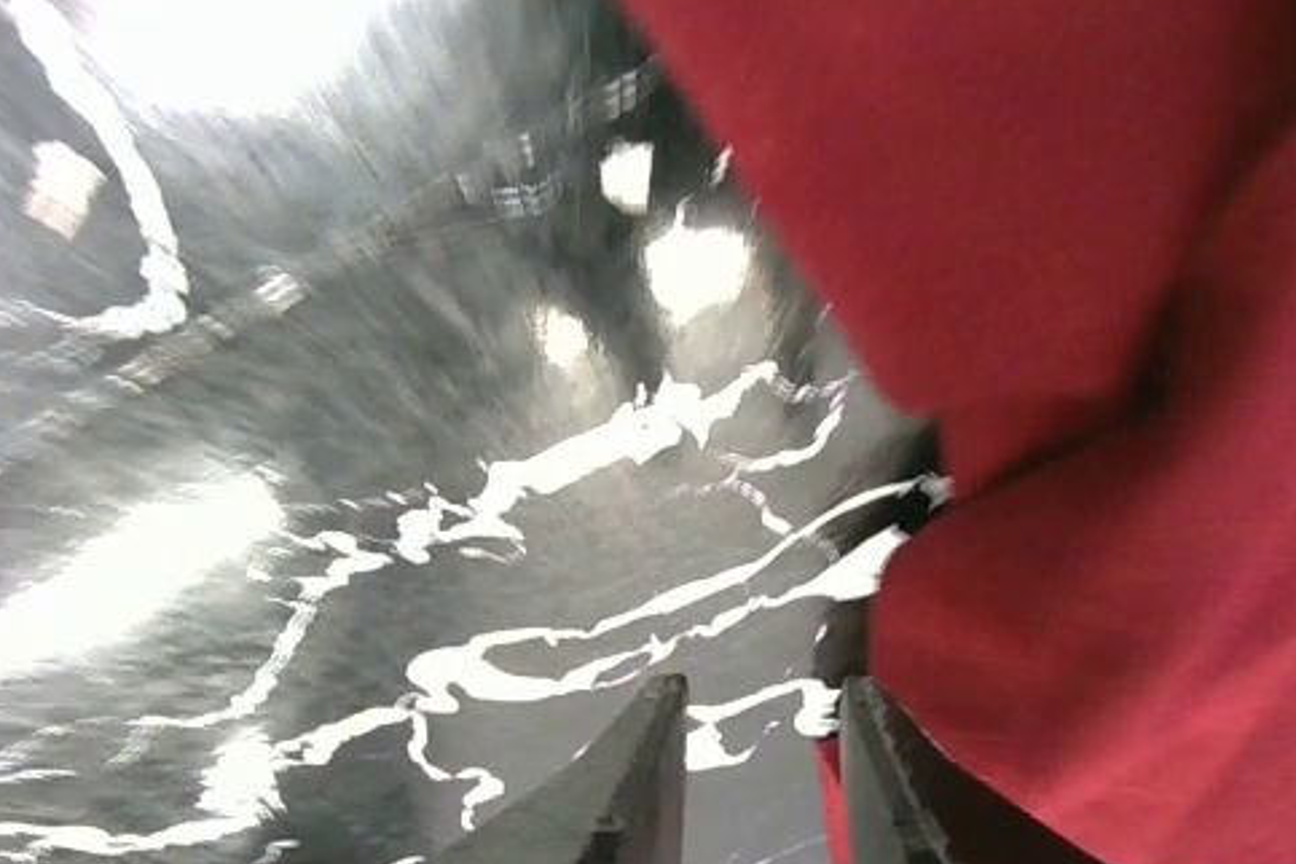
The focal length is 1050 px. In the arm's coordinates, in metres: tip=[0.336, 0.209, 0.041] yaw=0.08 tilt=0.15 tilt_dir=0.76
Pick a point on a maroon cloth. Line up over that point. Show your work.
Maroon cloth: pixel (1211, 205)
Spot straight below the gripper: (739, 539)
Offset right in the image ≈ 0.052 m
Offset up in the image ≈ 0.065 m
Image right, in the arm's axes = (cos(yaw), sin(yaw)) = (cos(0.08), sin(0.08)) = (0.997, 0.080)
Image up, in the arm's axes = (-sin(yaw), cos(yaw)) = (-0.080, 0.997)
Move = offset right * image right + offset up * image up = 0.052 * (0.997, 0.080) + 0.065 * (-0.080, 0.997) = (0.047, 0.069) m
Goal = tip + move = (0.336, 0.209) + (0.047, 0.069) = (0.383, 0.278) m
Length of the move = sqrt(0.047^2 + 0.069^2) = 0.083 m
Lined up before the move (within 0.02 m)? 0.083 >= 0.02, so no
